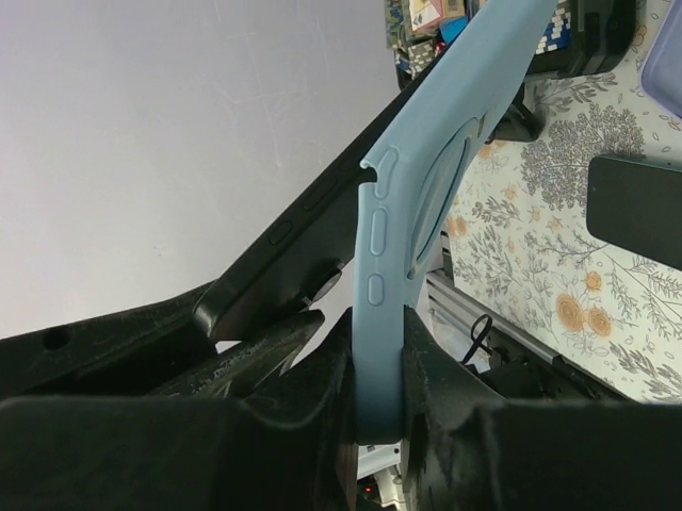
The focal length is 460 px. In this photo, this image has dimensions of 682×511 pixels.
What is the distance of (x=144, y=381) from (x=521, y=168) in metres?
0.415

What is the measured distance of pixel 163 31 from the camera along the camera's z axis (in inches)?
24.31

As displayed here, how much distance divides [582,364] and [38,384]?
451 mm

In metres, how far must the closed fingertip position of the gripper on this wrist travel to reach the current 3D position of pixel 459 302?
0.576

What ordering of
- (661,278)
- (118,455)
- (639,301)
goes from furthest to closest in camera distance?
(639,301) → (661,278) → (118,455)

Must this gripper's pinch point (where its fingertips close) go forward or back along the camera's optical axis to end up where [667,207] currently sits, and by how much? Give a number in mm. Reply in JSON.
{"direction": "forward", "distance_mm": 150}

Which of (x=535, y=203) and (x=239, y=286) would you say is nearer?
(x=239, y=286)

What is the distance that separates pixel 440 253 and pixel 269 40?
1.362ft

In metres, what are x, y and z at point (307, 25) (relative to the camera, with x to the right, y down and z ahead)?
(-0.046, -0.325, 0.657)

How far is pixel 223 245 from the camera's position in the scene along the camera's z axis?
707mm

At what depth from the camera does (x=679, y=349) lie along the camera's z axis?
1.063ft

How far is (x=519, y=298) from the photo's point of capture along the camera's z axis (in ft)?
1.732

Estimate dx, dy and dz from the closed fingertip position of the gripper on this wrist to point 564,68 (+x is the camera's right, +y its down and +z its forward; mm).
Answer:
(140, -149, 155)

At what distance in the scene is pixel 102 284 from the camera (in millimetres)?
680

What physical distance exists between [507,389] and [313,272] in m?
0.412

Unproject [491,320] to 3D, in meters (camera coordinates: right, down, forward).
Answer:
(0.198, 0.086, 0.587)

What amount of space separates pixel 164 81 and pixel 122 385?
22.25 inches

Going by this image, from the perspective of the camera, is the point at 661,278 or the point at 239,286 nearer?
the point at 239,286

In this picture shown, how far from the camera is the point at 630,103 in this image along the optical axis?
0.319 meters

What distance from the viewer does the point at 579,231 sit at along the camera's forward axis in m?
0.403

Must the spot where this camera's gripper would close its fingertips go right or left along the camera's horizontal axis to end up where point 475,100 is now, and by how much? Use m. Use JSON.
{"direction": "right", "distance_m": 0.026}

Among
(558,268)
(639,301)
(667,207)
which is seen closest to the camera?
(667,207)

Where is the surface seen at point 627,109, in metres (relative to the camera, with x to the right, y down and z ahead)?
(0.212, -0.109, 0.322)

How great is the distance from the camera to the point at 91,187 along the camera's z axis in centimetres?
64.5

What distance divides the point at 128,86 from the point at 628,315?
2.092 ft

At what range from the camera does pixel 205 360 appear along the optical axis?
16.9 cm

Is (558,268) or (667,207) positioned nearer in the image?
(667,207)
